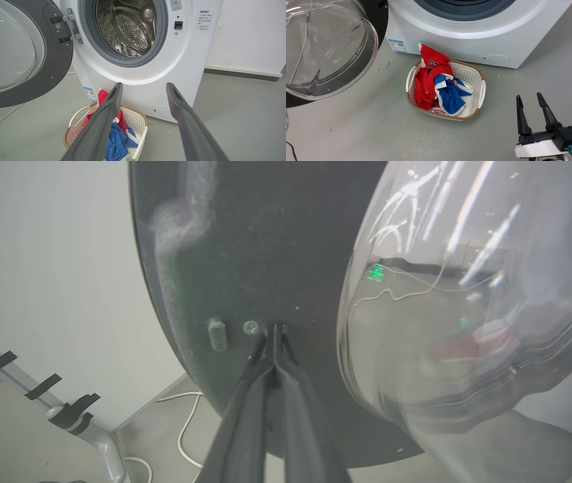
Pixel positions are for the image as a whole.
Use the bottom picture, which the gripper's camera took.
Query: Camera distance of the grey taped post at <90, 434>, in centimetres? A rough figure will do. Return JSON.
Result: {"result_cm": 55}
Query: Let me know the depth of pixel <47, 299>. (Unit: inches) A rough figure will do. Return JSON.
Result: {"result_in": 16}
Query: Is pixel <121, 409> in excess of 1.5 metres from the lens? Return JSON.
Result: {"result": false}
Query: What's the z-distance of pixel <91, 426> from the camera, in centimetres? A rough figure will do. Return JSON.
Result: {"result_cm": 56}
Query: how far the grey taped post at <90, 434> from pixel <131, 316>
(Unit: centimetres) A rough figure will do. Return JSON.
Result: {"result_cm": 34}
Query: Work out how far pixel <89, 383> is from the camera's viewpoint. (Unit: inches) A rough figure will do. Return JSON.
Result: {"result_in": 21}
